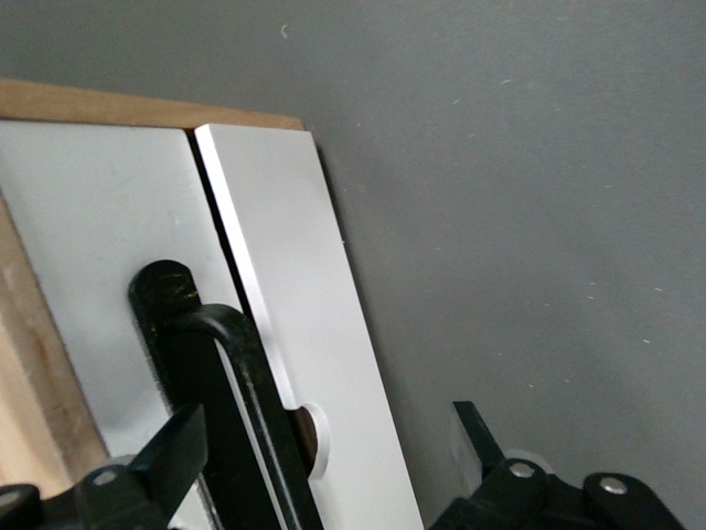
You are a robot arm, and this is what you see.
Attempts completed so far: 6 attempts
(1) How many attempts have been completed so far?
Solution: 6 attempts
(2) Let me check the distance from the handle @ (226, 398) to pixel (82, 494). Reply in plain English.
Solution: Roughly 2.8 inches in a straight line.
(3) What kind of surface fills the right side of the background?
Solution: A plain grey surface
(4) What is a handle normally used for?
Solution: It is gripped by hand to pull, push or open something.
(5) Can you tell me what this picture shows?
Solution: A robot gripper's black fingers are near a white panelled, wood-edged piece with a black handle, against a grey background.
